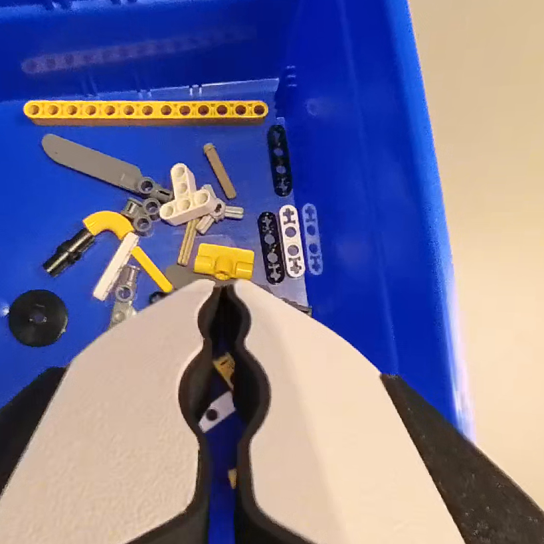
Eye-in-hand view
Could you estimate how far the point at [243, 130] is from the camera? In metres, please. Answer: 0.243 m
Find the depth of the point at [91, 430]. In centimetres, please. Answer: 7.9 cm
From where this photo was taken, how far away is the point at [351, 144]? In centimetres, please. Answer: 17.7 cm
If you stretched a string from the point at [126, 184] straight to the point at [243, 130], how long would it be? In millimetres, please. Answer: 57 mm
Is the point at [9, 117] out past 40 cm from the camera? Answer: no
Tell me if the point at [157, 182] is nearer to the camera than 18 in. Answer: yes
